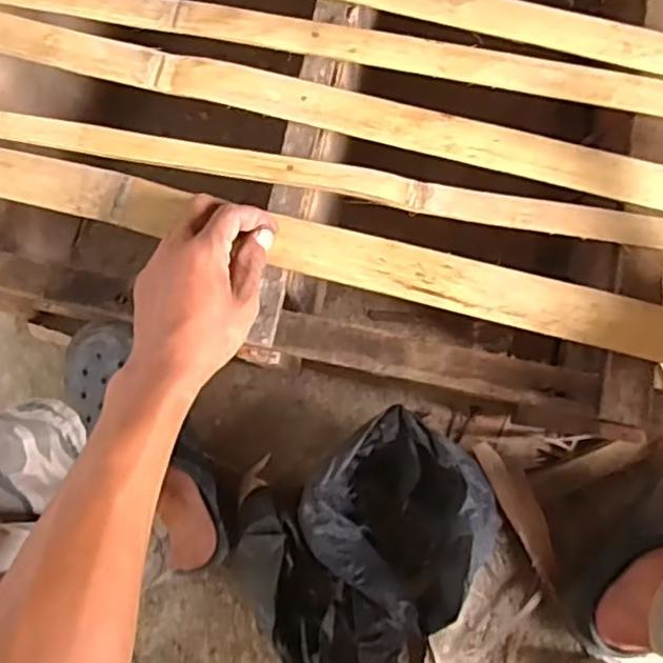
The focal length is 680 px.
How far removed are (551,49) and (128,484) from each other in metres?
0.43

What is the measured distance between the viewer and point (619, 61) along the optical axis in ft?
1.65

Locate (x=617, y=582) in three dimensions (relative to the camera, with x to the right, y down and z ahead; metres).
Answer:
(0.275, 0.240, 0.690)

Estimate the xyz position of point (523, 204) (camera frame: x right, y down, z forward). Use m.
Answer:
(0.137, -0.092, 0.484)

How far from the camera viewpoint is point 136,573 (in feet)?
1.12

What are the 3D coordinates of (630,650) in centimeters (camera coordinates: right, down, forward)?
(27.8, 29.5, 67.4)

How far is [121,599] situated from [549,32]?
1.561 ft

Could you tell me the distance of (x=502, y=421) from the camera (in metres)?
0.74

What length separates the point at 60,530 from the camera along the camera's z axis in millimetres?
328

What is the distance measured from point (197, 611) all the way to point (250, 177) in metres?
0.48

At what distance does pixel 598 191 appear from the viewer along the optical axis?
19.29 inches

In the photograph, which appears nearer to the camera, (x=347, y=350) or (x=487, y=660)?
(x=347, y=350)

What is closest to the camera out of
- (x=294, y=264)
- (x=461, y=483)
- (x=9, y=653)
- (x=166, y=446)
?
(x=9, y=653)

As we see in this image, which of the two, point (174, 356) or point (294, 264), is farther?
point (294, 264)

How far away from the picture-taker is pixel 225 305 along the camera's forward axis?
422mm

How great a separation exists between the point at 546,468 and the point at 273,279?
0.41m

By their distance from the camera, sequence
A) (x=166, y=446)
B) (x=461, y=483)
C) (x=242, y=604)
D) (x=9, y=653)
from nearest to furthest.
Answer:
(x=9, y=653) → (x=166, y=446) → (x=461, y=483) → (x=242, y=604)

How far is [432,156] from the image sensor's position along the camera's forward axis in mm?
496

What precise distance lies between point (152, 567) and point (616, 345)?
40.0 centimetres

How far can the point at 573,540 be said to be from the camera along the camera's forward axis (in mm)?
754

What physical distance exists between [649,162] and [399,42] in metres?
0.20

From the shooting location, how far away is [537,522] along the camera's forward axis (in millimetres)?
723

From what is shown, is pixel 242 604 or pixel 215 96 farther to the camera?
pixel 242 604
